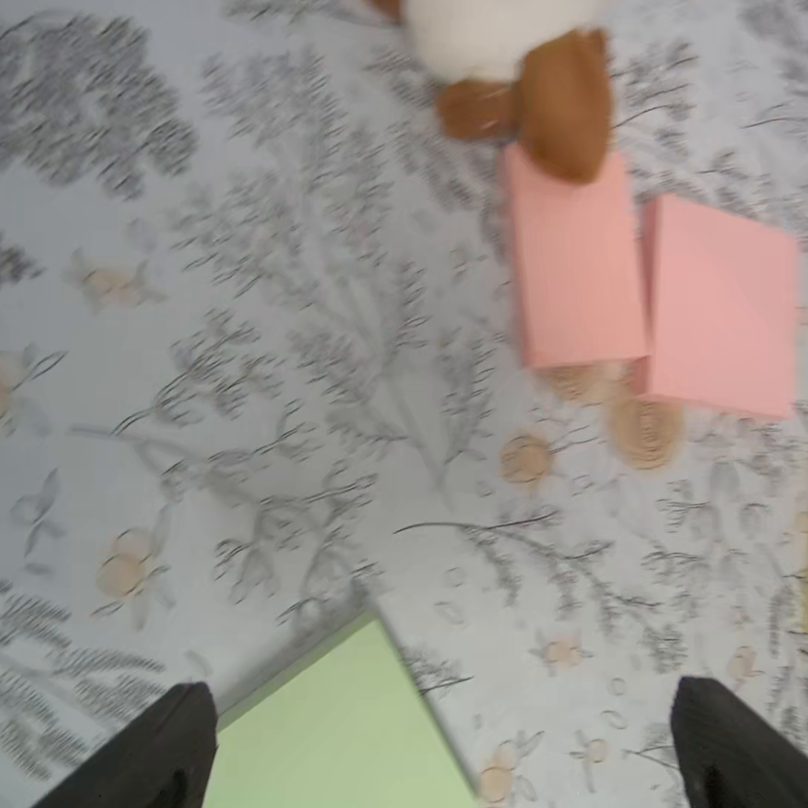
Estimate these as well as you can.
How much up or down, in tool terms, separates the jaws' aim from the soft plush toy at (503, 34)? 119 millimetres up
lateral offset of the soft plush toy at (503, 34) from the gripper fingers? 22 millimetres right
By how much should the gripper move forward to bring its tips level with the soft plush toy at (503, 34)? 133 millimetres
